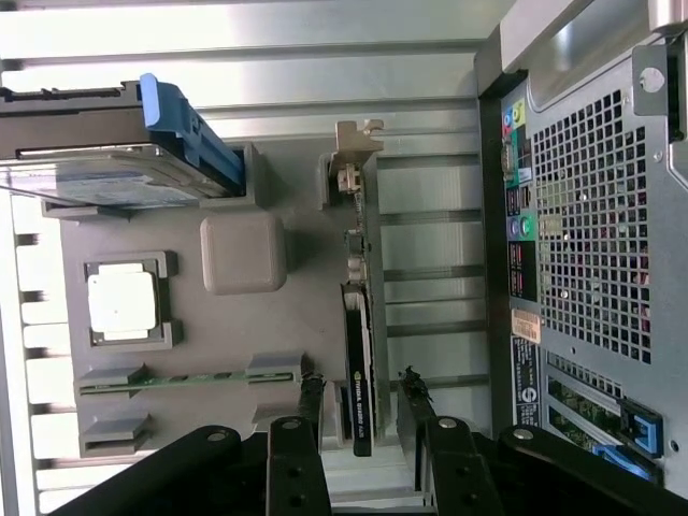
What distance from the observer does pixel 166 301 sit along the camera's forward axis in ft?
0.94

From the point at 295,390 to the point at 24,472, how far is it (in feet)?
0.67

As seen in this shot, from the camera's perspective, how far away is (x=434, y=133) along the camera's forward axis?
0.981 feet

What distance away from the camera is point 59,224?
29.4 cm

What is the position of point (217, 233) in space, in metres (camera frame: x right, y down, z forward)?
(-0.045, -0.010, 0.152)

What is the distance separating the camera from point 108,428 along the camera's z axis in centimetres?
27.7

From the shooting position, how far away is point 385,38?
295 millimetres

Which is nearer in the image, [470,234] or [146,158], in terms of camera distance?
[146,158]

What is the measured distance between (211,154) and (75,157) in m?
0.06

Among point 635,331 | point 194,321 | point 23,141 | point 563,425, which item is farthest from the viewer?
point 194,321

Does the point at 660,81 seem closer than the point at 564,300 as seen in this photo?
Yes

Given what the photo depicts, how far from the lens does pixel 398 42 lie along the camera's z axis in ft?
0.97

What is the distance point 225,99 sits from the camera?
294 mm

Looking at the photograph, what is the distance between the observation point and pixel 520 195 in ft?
0.86

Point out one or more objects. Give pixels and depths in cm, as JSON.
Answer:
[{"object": "gpu", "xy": [361, 334], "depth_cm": 21.9}, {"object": "tray", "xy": [215, 321], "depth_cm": 29.2}]

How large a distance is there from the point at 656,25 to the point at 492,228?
0.15 m

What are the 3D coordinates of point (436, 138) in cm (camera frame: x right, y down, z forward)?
(6.6, -8.8, 29.9)

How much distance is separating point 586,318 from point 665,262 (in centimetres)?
5.7
